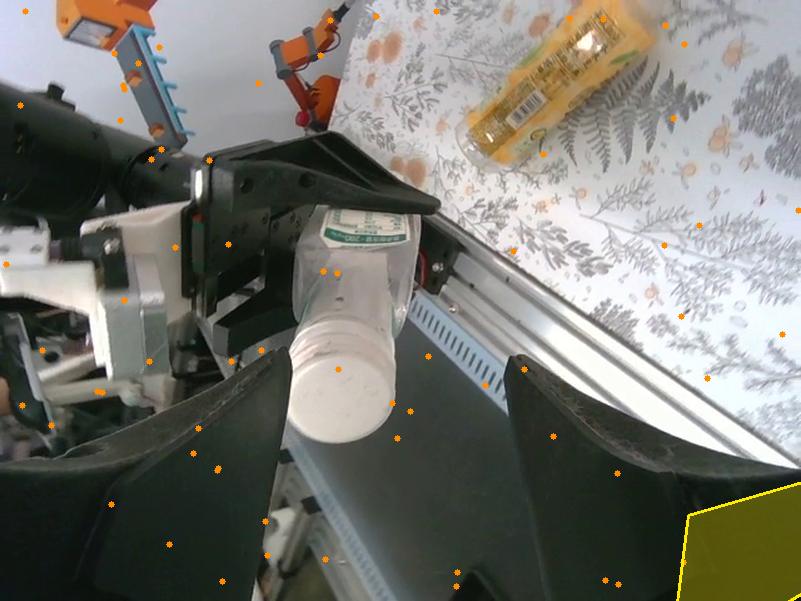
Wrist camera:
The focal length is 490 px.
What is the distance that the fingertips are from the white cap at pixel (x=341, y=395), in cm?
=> roughly 2.9 cm
